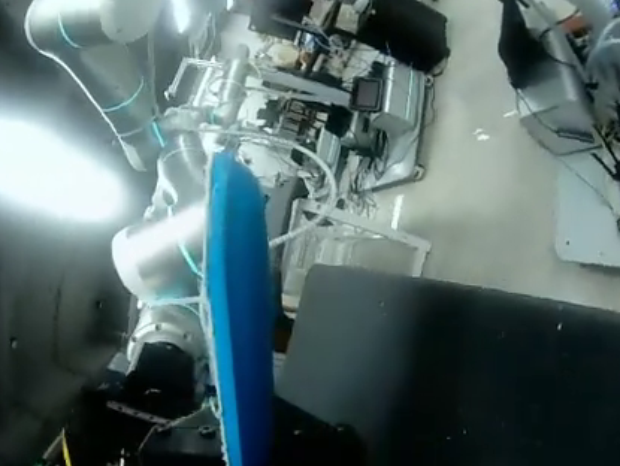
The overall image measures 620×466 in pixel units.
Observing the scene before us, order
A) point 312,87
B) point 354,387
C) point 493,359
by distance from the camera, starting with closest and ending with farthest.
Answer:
point 493,359, point 354,387, point 312,87

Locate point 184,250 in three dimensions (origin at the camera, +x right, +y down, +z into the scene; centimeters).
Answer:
(-14.8, 1.9, 35.5)

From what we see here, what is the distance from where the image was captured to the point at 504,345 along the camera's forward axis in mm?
178

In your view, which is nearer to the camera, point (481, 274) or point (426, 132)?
point (481, 274)

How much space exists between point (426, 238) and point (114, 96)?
53.13 inches

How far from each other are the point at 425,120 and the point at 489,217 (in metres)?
0.80

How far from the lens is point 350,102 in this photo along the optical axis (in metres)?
1.69

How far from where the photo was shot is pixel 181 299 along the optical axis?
0.37 meters

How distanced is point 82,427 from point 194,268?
0.775 ft

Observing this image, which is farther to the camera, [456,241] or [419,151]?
[419,151]

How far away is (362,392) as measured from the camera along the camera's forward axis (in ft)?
1.10

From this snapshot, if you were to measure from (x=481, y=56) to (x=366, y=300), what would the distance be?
1411mm

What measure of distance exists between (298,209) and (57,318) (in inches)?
137.05

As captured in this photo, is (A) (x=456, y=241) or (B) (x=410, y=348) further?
(A) (x=456, y=241)

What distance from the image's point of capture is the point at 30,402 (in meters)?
2.14

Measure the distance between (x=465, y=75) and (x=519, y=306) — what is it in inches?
59.60

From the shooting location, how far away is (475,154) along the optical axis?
3.851 ft

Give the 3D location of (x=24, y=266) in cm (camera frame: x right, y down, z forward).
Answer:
(-282.3, 23.8, 220.3)

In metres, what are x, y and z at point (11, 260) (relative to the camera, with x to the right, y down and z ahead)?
(-2.779, 0.154, 1.985)

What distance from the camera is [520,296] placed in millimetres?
182

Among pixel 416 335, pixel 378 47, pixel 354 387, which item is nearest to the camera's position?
pixel 416 335

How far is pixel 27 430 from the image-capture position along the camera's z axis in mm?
1967

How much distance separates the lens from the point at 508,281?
0.88 metres
